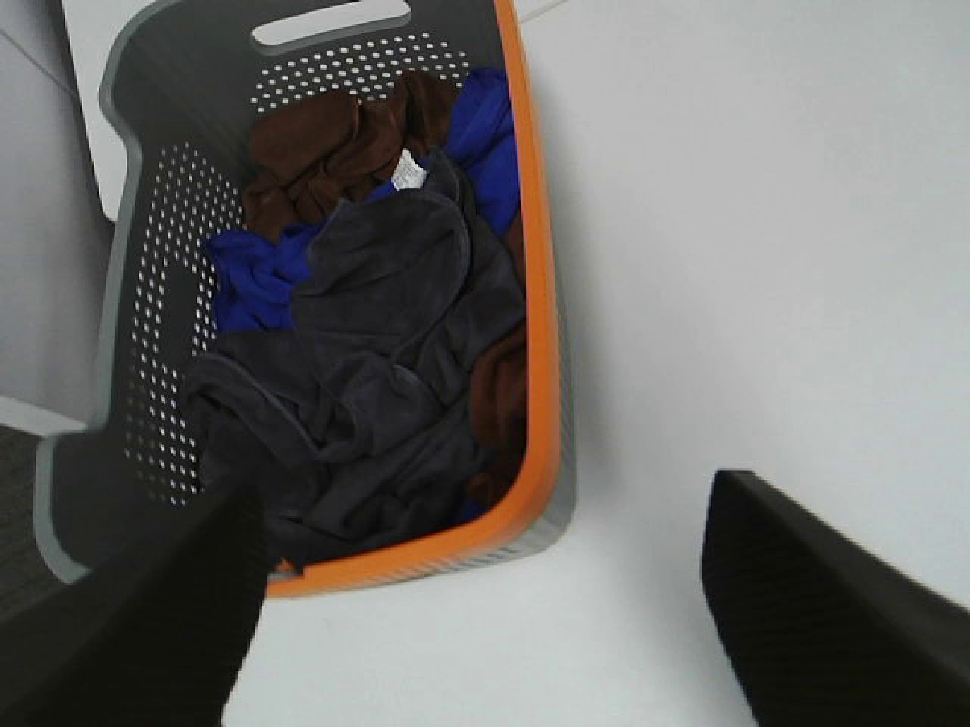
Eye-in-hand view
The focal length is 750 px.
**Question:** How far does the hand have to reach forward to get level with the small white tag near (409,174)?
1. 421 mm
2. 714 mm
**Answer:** 1.

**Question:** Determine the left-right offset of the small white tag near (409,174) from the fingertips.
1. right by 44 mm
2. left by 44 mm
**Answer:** 2.

